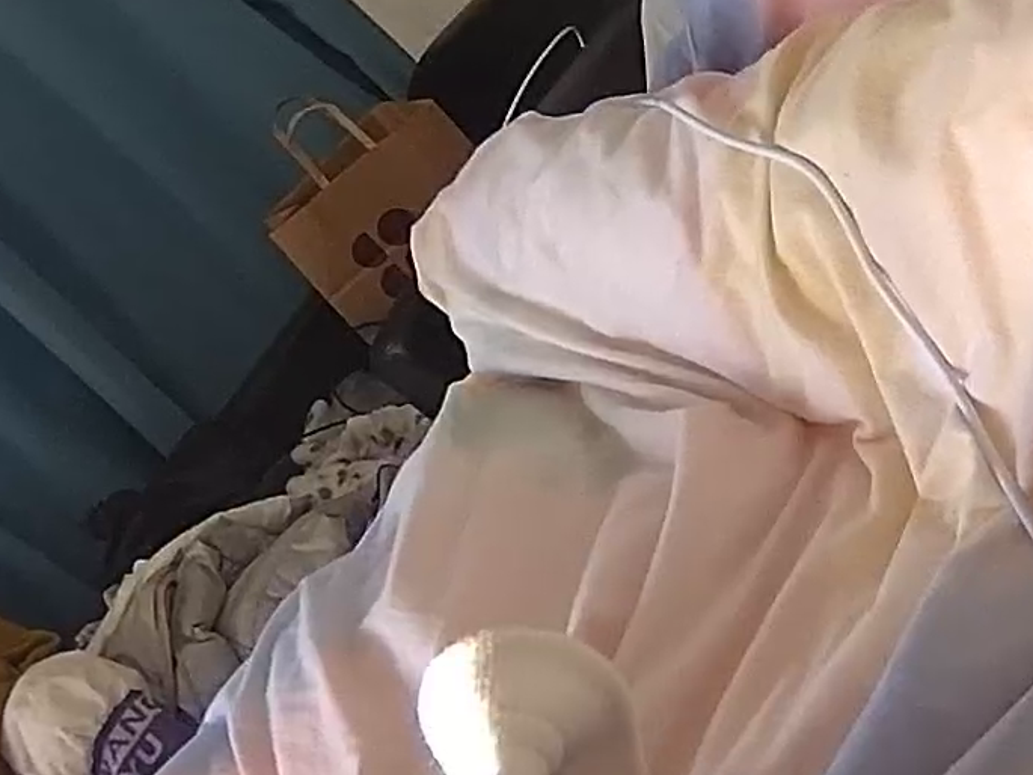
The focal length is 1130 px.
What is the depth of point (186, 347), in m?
1.585
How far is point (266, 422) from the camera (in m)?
1.522
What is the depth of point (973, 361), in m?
0.295
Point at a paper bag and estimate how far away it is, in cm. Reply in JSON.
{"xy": [341, 228], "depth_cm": 141.6}
